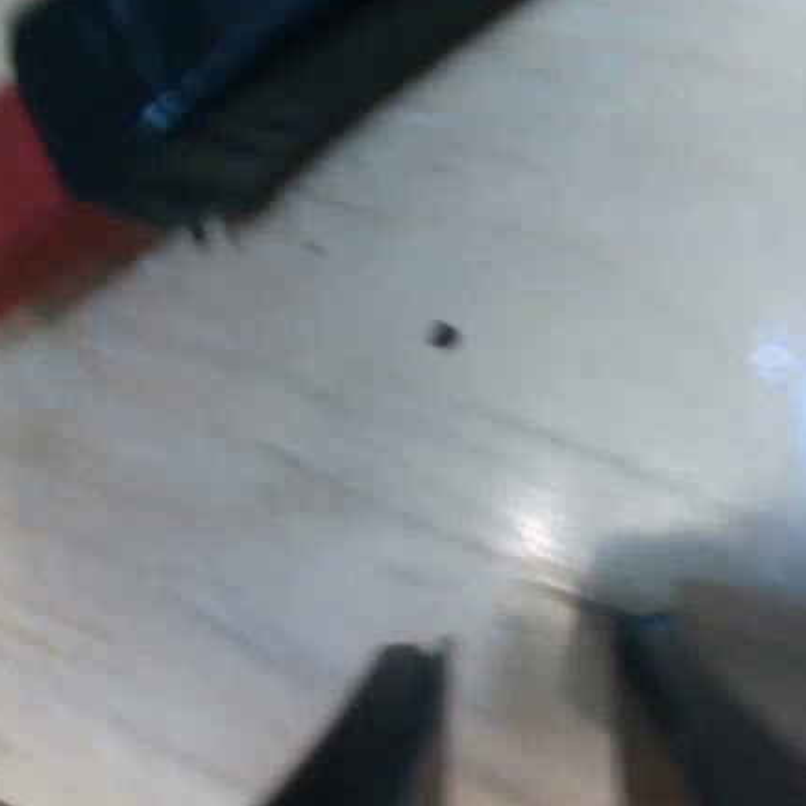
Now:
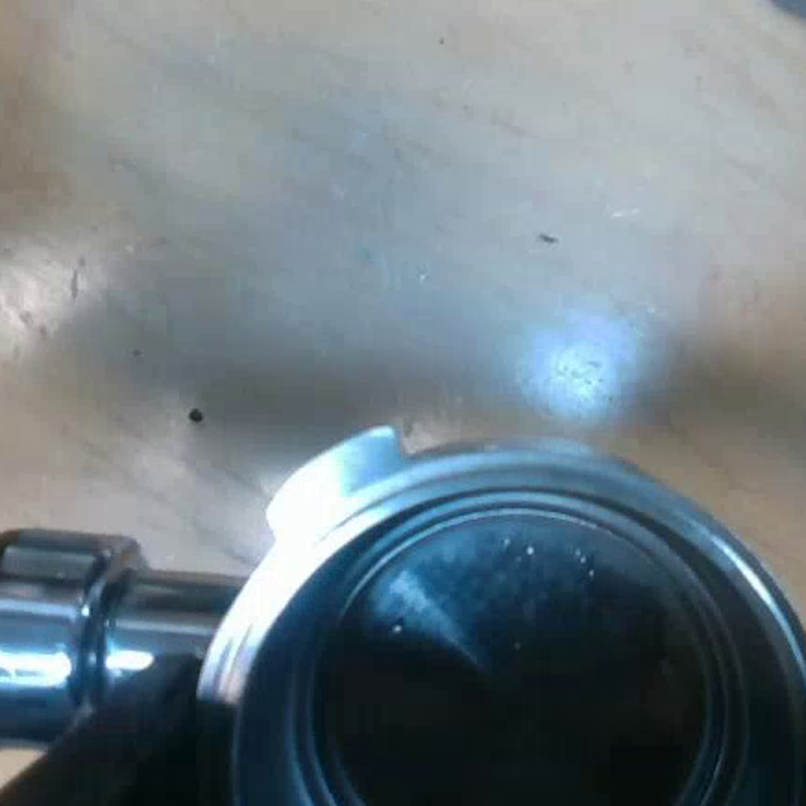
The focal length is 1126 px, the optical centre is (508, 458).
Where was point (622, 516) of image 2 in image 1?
moved
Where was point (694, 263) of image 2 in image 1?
out of view
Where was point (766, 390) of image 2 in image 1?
out of view
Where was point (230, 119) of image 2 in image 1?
out of view
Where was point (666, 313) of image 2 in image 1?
out of view
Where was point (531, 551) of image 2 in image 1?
out of view
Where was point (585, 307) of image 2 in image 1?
out of view
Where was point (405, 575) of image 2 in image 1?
out of view
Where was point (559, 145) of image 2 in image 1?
out of view
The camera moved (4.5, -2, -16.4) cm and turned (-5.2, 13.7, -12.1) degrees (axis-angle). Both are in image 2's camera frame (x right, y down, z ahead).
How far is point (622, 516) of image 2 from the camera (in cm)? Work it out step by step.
In image 1: it moved, so can't triangulate
Depth by eye ≈ 11.7 cm
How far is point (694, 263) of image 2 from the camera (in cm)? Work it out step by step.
In image 1: out of view, so can't triangulate
Depth by eye ≈ 27.2 cm
